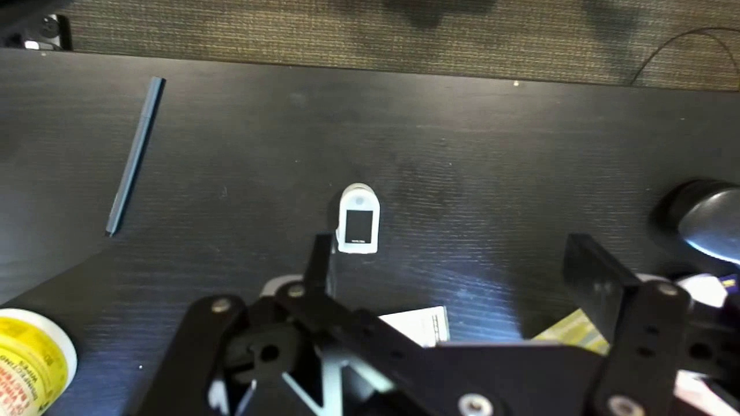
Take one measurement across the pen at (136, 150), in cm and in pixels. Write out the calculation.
True size ~ 15.8 cm
Opposite edges: (110, 236), (159, 77)
Size in the image = sqrt((159 - 110)**2 + (236 - 77)**2) = 166 px
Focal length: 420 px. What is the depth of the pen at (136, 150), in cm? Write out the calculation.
Distance from the camera = focal length * true size / size in the image = 420 * 15.8 / 166 = 40.0 cm
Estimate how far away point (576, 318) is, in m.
0.449
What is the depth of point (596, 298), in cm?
13.8
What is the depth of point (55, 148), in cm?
38.4
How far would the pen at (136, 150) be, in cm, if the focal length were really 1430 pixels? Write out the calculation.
Distance from the camera = focal length * true size / size in the image = 1430 * 15.8 / 166 = 136.1 cm
